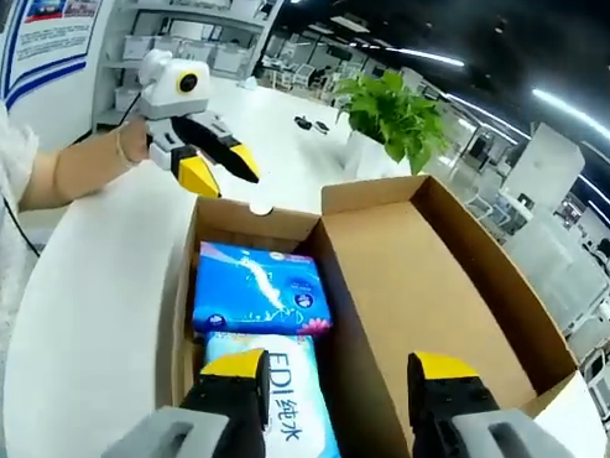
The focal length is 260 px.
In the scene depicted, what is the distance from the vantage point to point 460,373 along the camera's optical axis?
0.07 metres

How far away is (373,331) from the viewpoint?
0.679 feet

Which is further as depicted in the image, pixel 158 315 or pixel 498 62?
pixel 498 62

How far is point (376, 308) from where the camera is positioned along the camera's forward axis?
0.740 ft

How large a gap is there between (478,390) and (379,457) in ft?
0.51

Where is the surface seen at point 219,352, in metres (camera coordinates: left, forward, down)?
(0.070, 0.185, 0.097)

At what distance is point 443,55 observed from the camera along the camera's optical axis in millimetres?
3407

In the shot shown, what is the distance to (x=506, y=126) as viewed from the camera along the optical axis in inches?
150.59

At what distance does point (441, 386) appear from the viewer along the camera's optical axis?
0.229ft

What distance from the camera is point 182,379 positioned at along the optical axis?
0.18 m

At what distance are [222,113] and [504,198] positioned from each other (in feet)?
10.88

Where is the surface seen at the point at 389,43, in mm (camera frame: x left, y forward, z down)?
(-1624, 4188, -3855)

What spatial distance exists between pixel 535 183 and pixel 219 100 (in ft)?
18.34

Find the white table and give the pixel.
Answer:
(85, 293)

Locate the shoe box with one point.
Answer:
(432, 293)

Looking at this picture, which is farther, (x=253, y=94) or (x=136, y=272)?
(x=253, y=94)

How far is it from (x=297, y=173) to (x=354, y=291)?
1.441 ft

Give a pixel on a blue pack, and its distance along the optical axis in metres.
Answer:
(256, 287), 0.245 metres

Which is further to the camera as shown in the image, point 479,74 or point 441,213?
point 479,74

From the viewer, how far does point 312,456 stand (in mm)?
133
